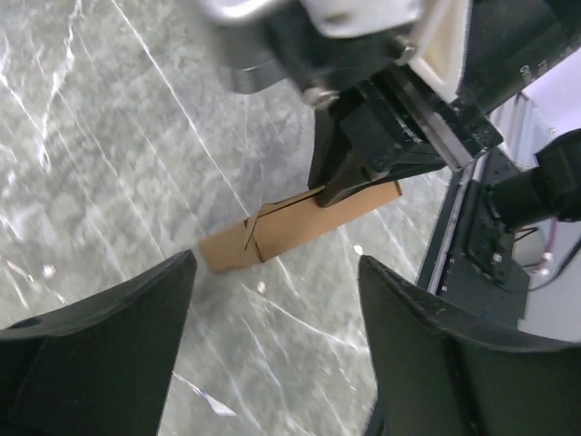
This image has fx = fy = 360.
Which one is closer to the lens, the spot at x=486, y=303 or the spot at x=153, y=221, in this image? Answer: spot at x=153, y=221
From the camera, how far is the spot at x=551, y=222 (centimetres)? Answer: 51.8
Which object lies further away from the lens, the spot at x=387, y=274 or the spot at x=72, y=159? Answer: spot at x=72, y=159
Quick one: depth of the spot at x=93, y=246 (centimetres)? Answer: 23.4
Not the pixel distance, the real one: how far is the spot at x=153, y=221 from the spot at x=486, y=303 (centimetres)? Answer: 35.6
